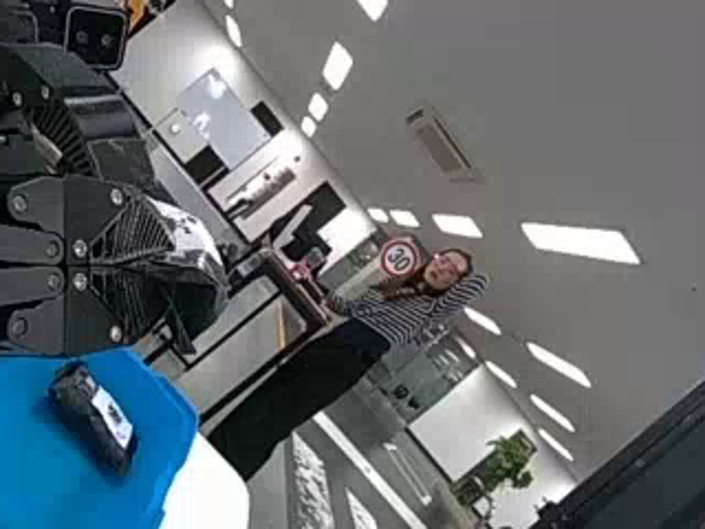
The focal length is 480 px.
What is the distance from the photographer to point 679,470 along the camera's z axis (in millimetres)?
1570

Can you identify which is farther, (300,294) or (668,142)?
(668,142)

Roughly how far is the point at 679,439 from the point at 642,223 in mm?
1754

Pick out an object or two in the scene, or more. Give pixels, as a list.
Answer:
- packet (197,258)

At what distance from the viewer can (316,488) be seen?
341.6cm

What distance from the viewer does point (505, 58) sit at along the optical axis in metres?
3.051

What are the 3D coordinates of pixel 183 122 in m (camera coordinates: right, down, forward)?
(-1.988, -1.675, 5.503)

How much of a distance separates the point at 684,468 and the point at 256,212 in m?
4.835

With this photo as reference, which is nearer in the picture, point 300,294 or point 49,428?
point 49,428

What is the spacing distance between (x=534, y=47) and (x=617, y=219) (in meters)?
1.221

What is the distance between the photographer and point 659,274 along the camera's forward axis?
3.172 metres

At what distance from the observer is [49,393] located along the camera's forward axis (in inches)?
19.44

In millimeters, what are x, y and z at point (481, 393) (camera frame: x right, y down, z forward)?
(1550, 1564, 5896)

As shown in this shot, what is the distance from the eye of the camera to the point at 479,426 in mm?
5846

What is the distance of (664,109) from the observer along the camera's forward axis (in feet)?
7.688

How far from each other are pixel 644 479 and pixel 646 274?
2.071 metres

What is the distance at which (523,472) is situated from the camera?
19.113ft

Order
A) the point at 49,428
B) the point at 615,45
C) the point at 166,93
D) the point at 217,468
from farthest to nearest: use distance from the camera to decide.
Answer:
the point at 166,93
the point at 615,45
the point at 217,468
the point at 49,428
